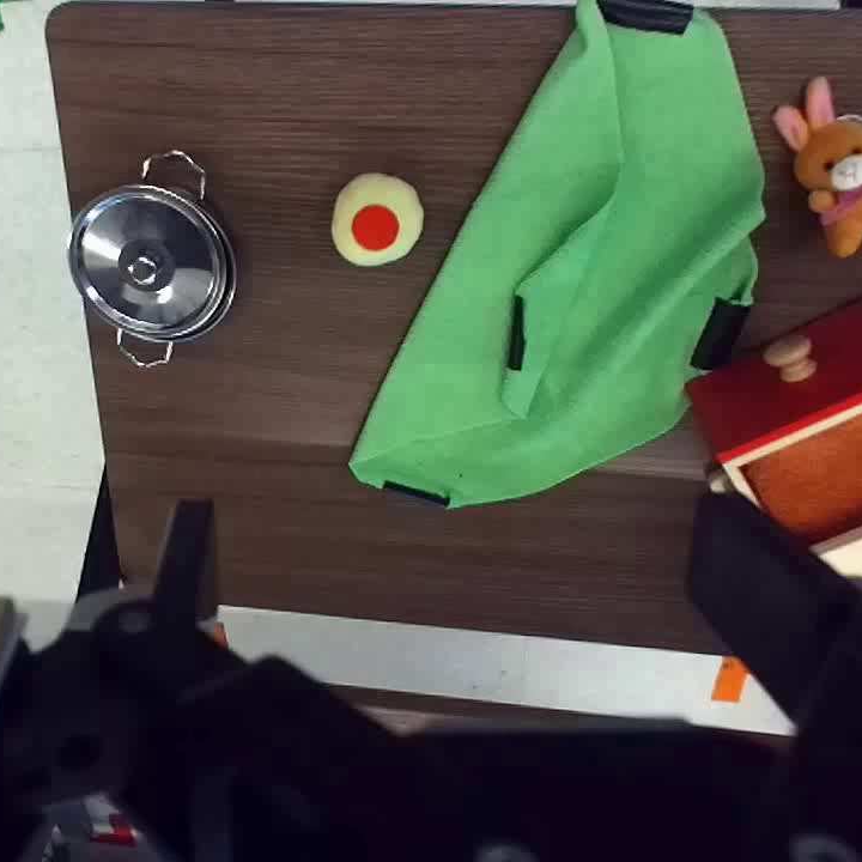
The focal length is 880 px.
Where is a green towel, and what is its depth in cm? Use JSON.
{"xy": [621, 275], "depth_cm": 52.5}
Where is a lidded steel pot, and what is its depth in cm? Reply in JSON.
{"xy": [152, 261], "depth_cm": 54.2}
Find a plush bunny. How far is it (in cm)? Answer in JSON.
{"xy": [849, 168], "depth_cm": 44.4}
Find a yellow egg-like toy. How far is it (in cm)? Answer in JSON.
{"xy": [377, 220], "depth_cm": 51.9}
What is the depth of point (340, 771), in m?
0.081
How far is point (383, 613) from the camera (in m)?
0.713
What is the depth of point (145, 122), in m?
0.534
